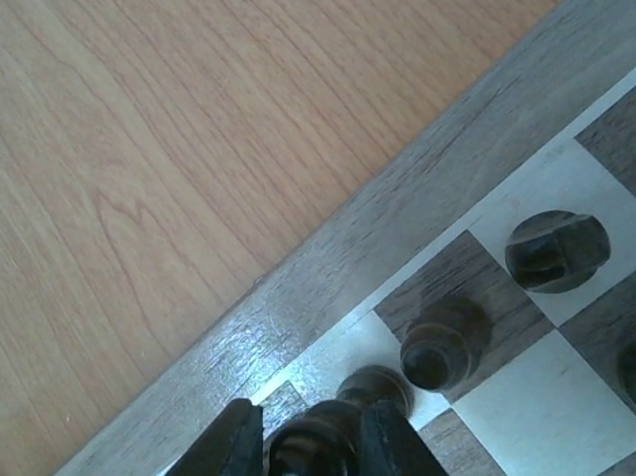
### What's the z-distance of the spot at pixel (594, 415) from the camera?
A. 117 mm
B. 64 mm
A

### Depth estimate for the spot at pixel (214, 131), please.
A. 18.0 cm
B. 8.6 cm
A

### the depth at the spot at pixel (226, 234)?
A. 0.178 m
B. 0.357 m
A

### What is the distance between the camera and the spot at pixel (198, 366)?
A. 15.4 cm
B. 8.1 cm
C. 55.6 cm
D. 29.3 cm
A

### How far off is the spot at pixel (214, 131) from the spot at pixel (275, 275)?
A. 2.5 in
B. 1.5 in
A

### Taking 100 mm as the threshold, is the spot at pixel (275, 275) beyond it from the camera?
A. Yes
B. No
A

